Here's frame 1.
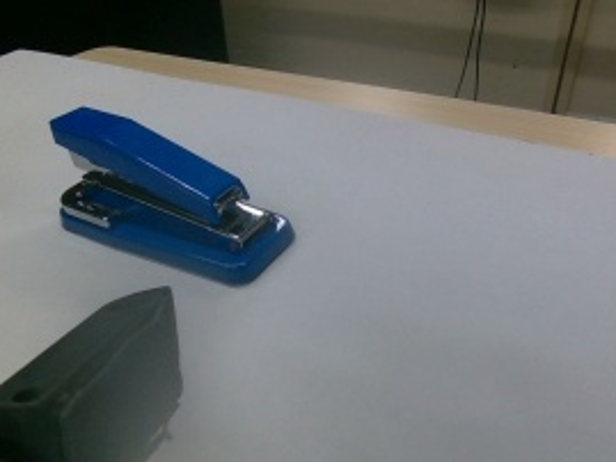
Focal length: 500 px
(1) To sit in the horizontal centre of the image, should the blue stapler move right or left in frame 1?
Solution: Right.
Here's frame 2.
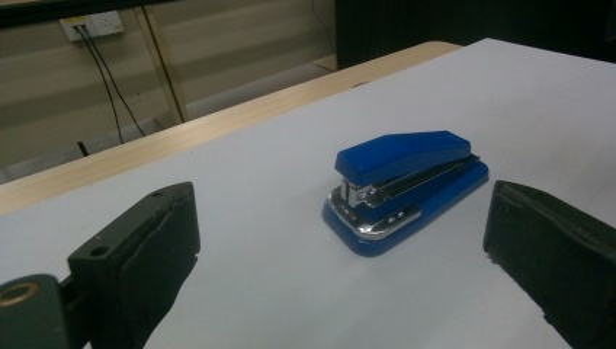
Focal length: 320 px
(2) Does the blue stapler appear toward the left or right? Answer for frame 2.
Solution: Right.
